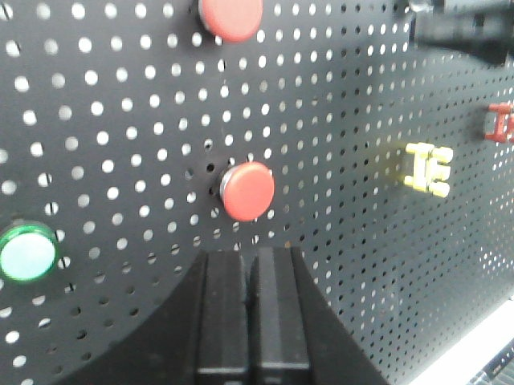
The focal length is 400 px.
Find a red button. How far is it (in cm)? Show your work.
Location: (233, 20)
Edge pixels: (203, 21), (260, 21)
Span in the image = 260 - 203 = 57 px
Real span ≈ 3.4 cm
Depth = focal length × real span / span in the image = 400 × 3.4 / 57 = 23.9 cm
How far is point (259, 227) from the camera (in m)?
0.292
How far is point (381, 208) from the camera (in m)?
0.376
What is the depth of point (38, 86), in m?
0.192
